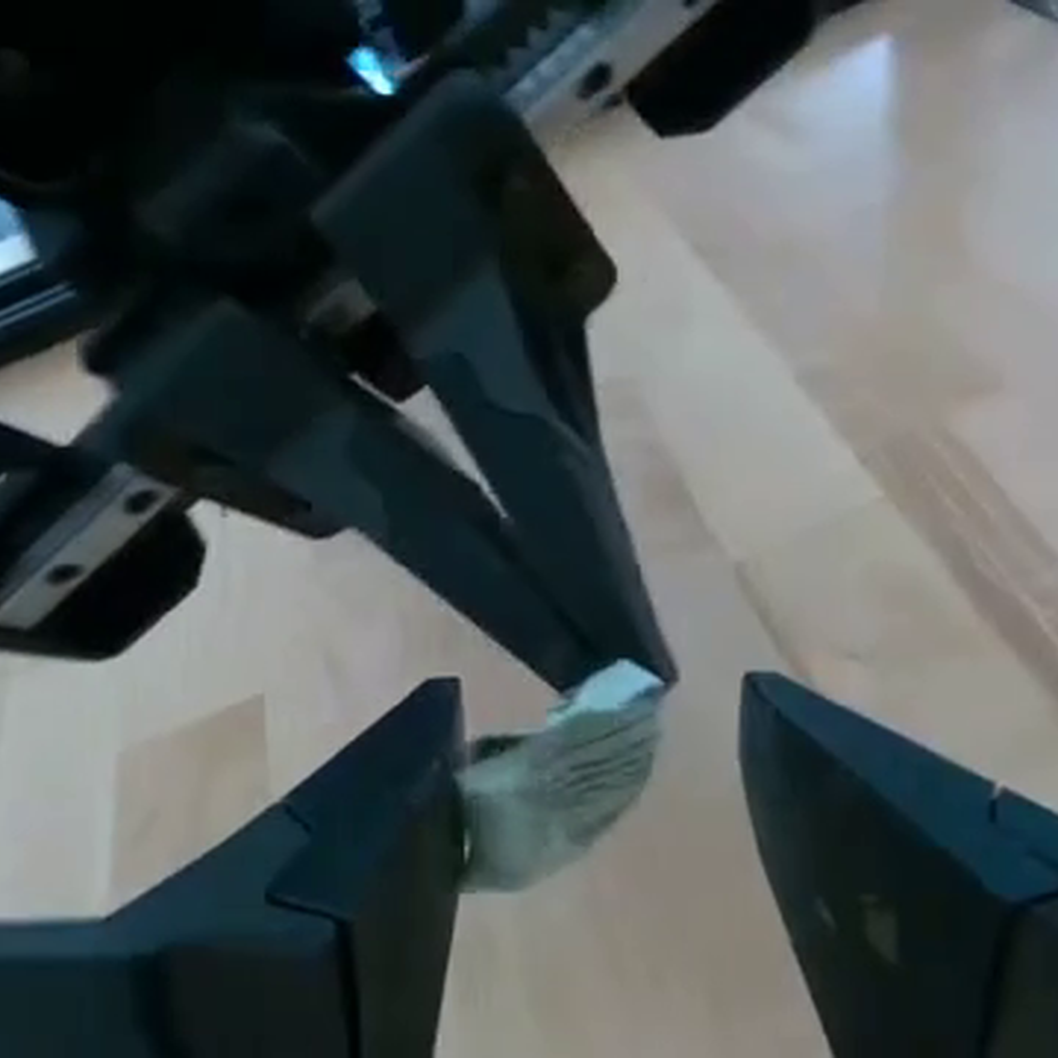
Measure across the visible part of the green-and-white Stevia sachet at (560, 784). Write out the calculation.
Real span ≈ 1.4 cm
Edge pixels: (532, 733), (594, 843)
Span in the image = √((594 − 532)² + (843 − 733)²) = 126 px
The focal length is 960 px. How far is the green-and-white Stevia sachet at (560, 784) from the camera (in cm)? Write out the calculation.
Depth = focal length × real span ÷ span in the image = 960 × 1.4 ÷ 126 = 10.7 cm
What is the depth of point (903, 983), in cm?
7.1
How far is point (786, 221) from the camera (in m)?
0.358
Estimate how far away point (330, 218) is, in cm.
12.6
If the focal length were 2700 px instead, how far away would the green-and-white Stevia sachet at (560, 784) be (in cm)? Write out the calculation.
Depth = focal length × real span ÷ span in the image = 2700 × 1.4 ÷ 126 = 30.0 cm
